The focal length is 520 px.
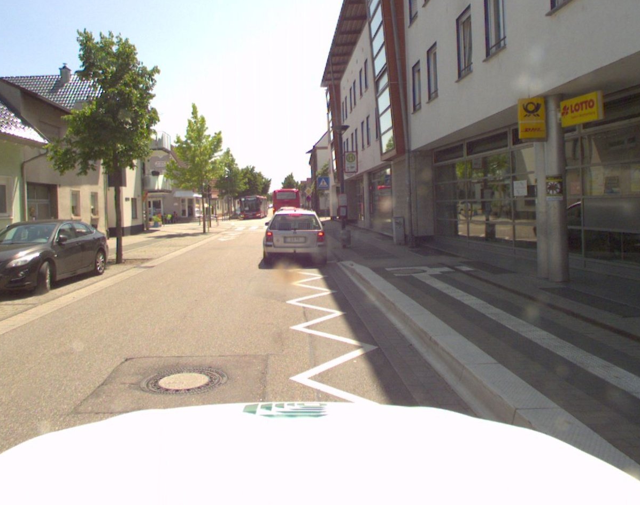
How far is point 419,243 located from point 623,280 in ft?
29.3

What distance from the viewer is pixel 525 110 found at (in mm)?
8632

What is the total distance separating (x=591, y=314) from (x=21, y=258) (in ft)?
30.5

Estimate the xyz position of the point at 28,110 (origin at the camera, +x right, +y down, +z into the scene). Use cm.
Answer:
(-1122, -534, 1860)

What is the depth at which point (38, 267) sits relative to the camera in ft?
31.3

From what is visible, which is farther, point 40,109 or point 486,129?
point 40,109

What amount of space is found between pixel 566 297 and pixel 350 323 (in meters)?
2.98

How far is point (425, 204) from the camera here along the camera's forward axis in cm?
1737

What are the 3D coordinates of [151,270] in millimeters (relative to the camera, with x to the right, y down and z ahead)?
(-4473, 445, 13377)

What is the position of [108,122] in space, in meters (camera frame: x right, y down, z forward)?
(-6.14, -3.71, 14.26)

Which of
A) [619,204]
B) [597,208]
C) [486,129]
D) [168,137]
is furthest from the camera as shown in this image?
[168,137]

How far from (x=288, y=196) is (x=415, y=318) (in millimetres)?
41567

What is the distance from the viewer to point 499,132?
13860mm

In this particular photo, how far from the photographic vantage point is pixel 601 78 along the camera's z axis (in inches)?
302

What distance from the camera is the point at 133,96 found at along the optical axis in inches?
603

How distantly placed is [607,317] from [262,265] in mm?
8688

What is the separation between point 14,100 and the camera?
1788cm

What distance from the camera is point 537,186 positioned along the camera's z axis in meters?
9.19

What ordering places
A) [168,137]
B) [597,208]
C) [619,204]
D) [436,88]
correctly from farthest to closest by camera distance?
1. [168,137]
2. [436,88]
3. [597,208]
4. [619,204]

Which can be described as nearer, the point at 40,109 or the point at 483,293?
the point at 483,293

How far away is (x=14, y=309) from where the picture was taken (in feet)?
26.6

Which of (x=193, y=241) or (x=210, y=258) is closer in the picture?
(x=210, y=258)

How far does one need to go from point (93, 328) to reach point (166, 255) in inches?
441
